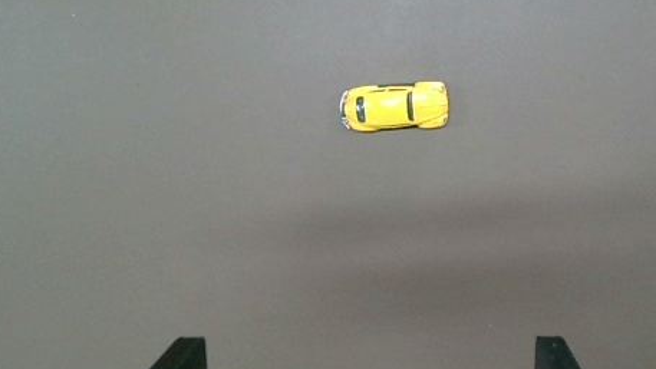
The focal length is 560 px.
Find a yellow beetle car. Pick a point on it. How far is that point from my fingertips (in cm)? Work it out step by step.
Where the fingertips would meet: pixel (372, 345), depth ≈ 16.4 cm
Yellow beetle car: pixel (382, 106), depth ≈ 54.7 cm
Ahead = object depth - fingertip depth = 54.7 - 16.4 = 38.3 cm
Right of the fingertips ≈ -1.4 cm
Down from the fingertips ≈ -9.0 cm
Straight-line distance = √(ahead² + right² + down²) = √(38.3² + (-1.4)² + (-9.0)²) = 39.4 cm
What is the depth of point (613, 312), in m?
0.598
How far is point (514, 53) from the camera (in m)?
0.575
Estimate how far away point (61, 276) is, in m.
0.618
